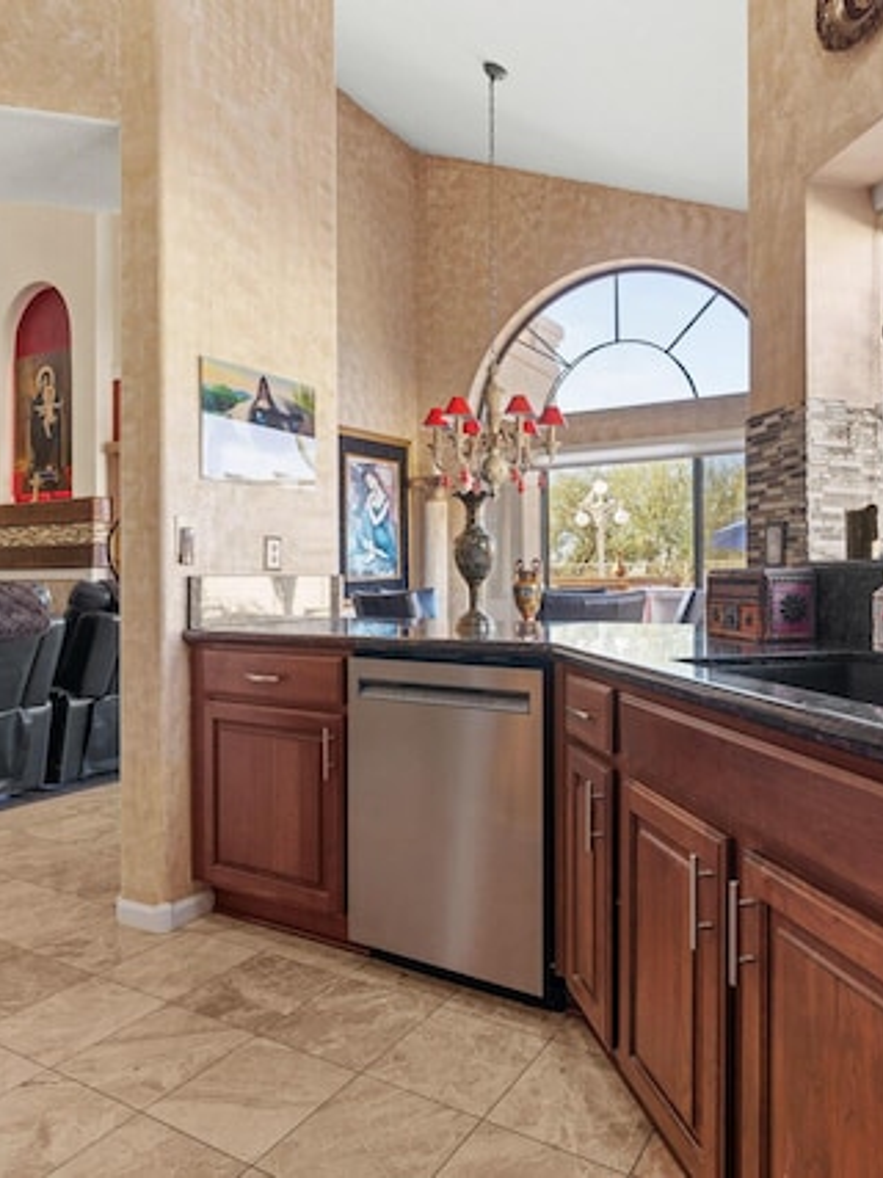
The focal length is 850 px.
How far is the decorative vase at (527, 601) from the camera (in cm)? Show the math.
Opposite edges: (527, 560), (527, 634)
Real span ≈ 24.0 cm
Span in the image = 634 − 560 = 74 px
Depth = focal length × real span / span in the image = 850 × 24.0 / 74 = 275.7 cm
